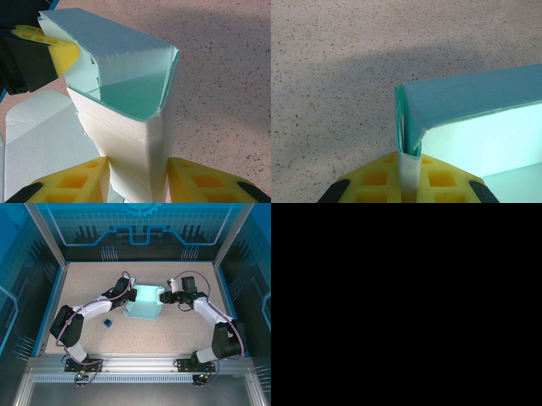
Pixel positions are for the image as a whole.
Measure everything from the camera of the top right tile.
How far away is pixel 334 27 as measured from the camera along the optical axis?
0.274 m

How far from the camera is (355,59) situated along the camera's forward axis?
0.258 metres

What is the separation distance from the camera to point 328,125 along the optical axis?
214 millimetres

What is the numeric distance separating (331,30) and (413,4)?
0.556ft

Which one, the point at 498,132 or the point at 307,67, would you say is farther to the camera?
the point at 307,67

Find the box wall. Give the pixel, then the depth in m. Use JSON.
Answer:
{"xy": [476, 94], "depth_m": 0.067}

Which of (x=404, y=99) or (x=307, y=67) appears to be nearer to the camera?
(x=404, y=99)

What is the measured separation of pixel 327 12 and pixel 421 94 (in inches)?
11.72

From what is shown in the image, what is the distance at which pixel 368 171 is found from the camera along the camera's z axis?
7.0 centimetres

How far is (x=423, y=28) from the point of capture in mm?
313

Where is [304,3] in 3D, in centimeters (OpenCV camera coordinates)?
(-17.3, -16.6, 28.2)

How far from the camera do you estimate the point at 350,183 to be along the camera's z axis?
0.199ft

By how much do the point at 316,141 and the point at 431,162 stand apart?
176 millimetres

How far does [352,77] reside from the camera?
0.246 m

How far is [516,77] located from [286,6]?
1.136ft

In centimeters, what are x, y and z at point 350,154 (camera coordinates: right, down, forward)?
(-6.8, 6.5, 20.6)

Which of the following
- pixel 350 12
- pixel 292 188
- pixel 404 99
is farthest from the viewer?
pixel 350 12

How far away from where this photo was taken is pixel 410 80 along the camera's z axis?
0.263 metres
